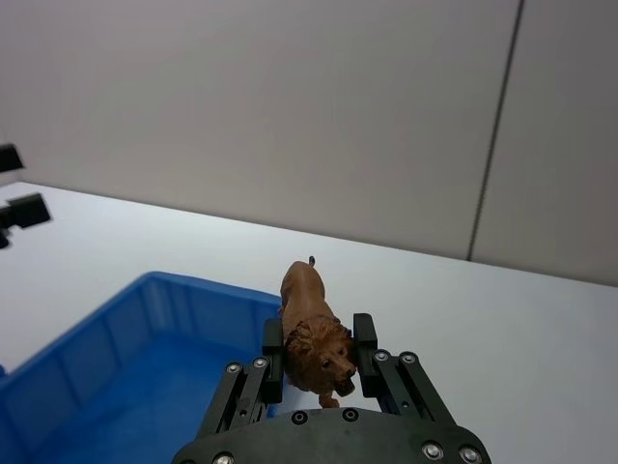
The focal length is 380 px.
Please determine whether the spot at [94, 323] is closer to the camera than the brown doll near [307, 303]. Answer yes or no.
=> No.
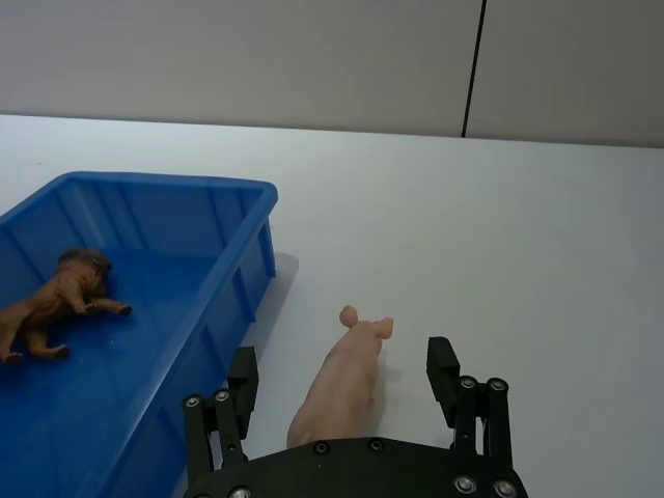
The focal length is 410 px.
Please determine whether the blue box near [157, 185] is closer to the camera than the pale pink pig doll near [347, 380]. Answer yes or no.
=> No.
